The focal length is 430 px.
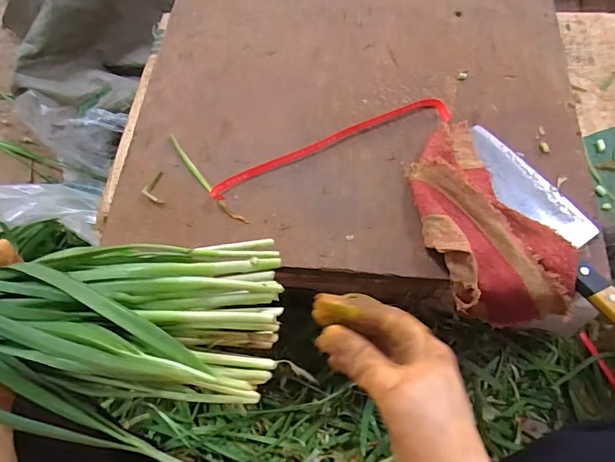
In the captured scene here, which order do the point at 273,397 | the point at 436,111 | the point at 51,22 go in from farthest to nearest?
the point at 51,22 → the point at 273,397 → the point at 436,111

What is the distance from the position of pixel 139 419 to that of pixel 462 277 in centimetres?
50.9

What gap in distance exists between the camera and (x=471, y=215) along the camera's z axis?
1.434 ft

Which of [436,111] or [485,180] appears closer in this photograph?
[485,180]

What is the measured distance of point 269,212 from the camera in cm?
46.7

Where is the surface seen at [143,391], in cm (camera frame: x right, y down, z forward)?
(-10.6, 10.3, 27.6)

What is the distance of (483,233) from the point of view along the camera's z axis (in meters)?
0.433

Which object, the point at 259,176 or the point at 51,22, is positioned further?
the point at 51,22

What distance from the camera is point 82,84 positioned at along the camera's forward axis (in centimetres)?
82.4

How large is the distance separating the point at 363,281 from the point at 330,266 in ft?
0.476

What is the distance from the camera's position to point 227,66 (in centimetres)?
55.6

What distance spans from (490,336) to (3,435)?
639 mm

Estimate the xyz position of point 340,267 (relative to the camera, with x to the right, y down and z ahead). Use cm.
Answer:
(3.4, 3.7, 43.5)

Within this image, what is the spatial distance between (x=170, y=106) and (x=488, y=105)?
0.387 meters

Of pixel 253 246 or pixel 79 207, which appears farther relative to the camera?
pixel 79 207

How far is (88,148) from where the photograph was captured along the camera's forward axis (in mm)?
845

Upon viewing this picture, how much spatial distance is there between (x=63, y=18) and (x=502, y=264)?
843mm

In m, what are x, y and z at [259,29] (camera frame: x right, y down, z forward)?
(-0.065, -0.271, 0.578)

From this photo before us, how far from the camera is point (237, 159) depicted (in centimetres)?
49.7

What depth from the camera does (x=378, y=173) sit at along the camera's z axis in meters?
0.477

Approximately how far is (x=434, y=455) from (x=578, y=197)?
33.4 centimetres

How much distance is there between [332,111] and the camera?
0.514m

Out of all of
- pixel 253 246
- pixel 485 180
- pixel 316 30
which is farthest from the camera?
pixel 316 30
